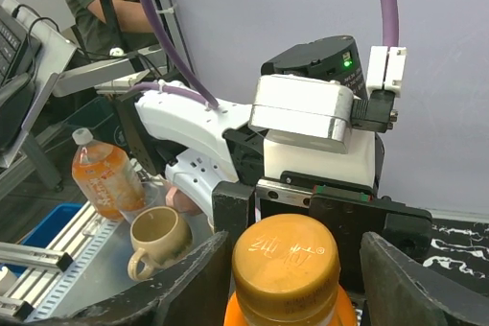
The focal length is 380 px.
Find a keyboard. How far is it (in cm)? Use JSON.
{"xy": [11, 54], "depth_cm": 50.2}
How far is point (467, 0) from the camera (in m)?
0.515
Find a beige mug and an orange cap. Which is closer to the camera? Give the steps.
Beige mug: at (162, 239), depth: about 62.3 cm
Orange cap: at (286, 265), depth: about 13.0 cm
Depths: 13.0 < 62.3
Closer: orange cap
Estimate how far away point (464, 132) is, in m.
0.646
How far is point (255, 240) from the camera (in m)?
0.139
